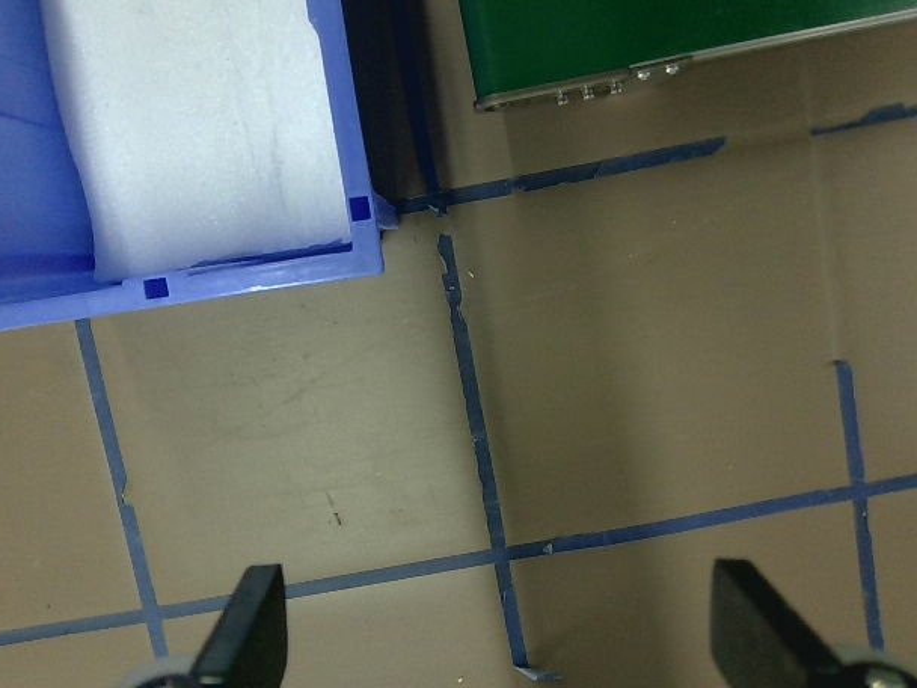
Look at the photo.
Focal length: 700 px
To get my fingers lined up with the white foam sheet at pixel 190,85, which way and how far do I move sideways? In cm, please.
left 15.7
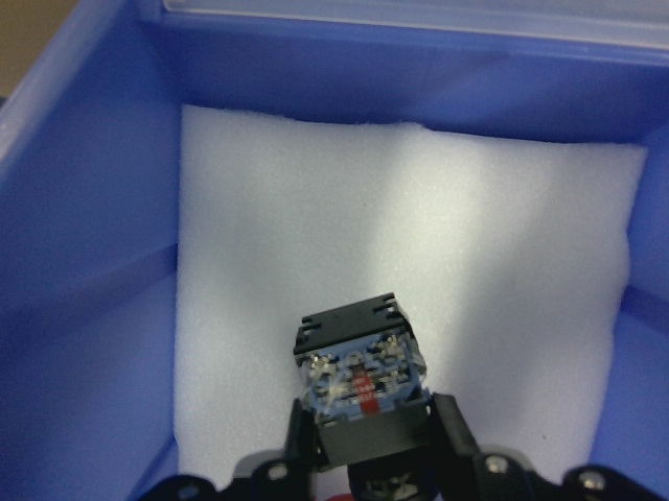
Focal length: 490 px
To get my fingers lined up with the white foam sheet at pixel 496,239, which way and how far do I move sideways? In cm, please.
right 4.9
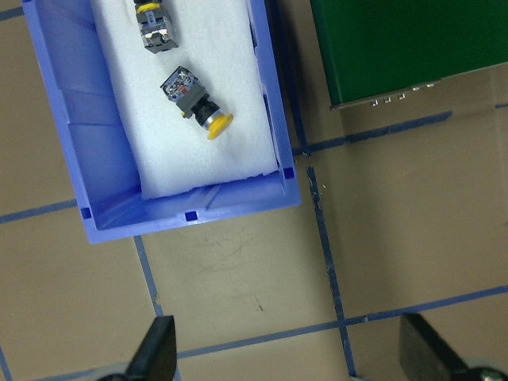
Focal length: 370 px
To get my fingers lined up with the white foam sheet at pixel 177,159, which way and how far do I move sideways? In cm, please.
left 10.8
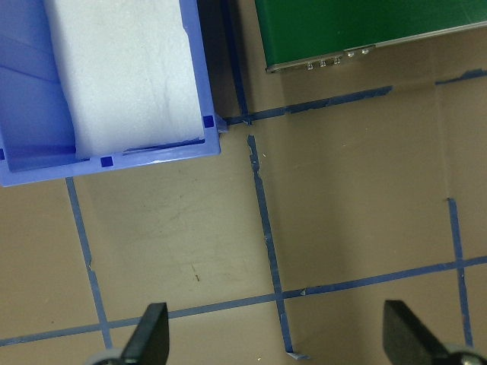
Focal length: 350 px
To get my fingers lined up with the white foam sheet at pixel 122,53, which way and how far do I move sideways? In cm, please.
left 15.5
